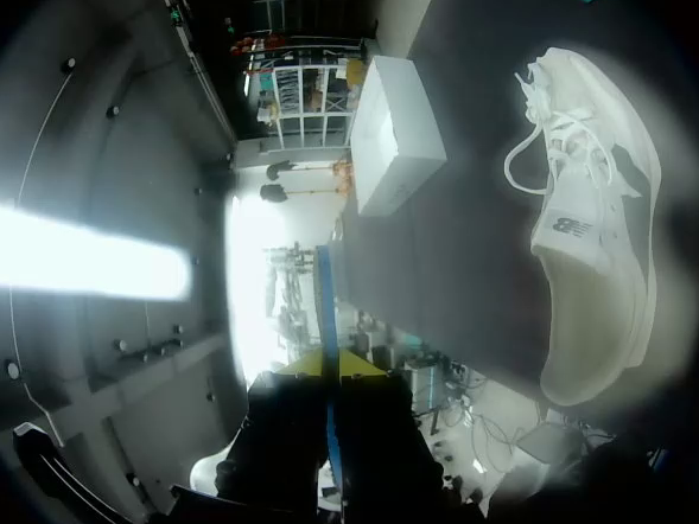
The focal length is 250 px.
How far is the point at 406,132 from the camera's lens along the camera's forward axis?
401mm

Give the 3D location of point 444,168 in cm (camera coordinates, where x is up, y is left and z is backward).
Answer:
(17.4, -18.1, -42.7)

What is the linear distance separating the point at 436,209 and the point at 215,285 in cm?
500.9

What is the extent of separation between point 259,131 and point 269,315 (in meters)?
4.776

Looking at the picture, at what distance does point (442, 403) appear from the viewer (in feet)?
5.712

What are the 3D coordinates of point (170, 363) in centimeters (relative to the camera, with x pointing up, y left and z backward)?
(-137.2, 234.7, -249.9)

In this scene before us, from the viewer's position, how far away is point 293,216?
474.5 centimetres

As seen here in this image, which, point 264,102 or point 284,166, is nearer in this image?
point 264,102

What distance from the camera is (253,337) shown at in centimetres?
459.2

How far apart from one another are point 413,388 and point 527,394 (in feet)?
5.695

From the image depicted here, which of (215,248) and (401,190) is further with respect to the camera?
(215,248)

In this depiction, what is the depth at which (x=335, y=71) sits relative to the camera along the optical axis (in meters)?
2.870

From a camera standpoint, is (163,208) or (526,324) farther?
(163,208)

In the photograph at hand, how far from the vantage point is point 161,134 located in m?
2.478

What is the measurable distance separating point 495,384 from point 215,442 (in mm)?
5152

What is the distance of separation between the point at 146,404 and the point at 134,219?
7.883ft

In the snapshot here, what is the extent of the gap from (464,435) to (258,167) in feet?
17.835

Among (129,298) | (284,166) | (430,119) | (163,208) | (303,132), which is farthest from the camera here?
(284,166)

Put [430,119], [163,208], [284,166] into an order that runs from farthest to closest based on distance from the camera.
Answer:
[284,166]
[163,208]
[430,119]

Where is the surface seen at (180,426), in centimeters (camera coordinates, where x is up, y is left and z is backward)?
(-261.6, 257.6, -262.1)

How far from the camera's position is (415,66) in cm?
42.7

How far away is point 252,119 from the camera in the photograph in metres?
4.593

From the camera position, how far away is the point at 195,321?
3868 millimetres
